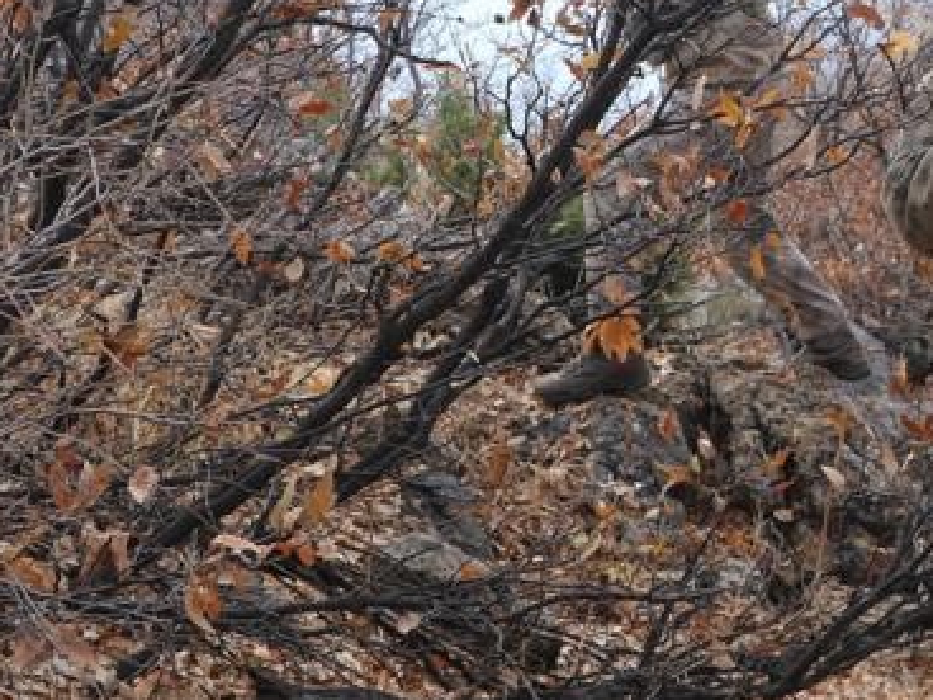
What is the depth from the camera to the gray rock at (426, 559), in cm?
485.0
